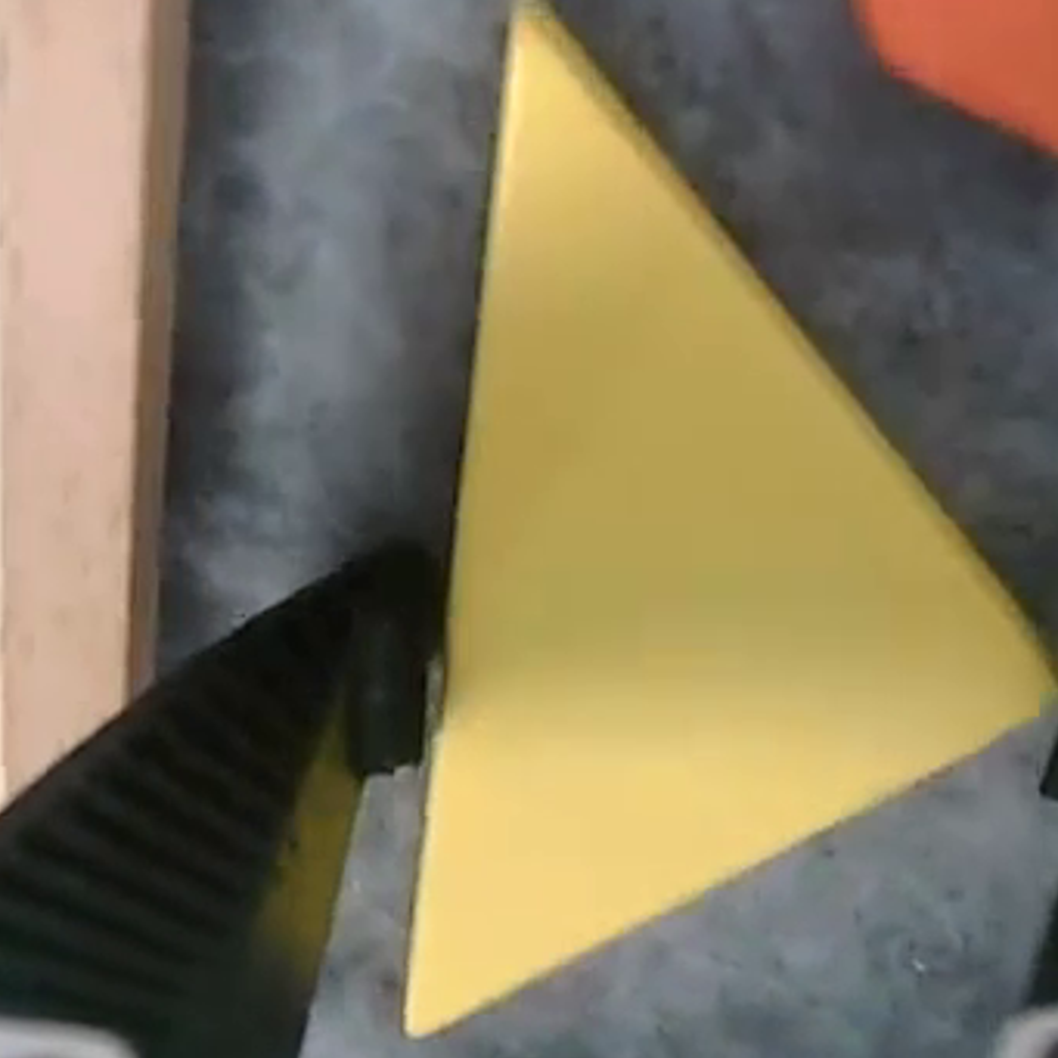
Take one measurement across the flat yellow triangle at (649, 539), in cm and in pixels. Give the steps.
Actual size: about 4.3 cm
Opposite edges: (458, 518), (998, 580)
Size in pixels = sqrt((998 - 458)^2 + (580 - 518)^2) = 544 px
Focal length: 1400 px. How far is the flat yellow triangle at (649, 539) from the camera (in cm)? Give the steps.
Distance = focal length * actual size / size in pixels = 1400 * 4.3 / 544 = 11.1 cm
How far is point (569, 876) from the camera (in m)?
0.126
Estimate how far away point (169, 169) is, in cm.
9.7
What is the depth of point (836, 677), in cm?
11.5
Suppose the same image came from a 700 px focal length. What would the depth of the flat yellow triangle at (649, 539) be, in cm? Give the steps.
Distance = focal length * actual size / size in pixels = 700 * 4.3 / 544 = 5.5 cm
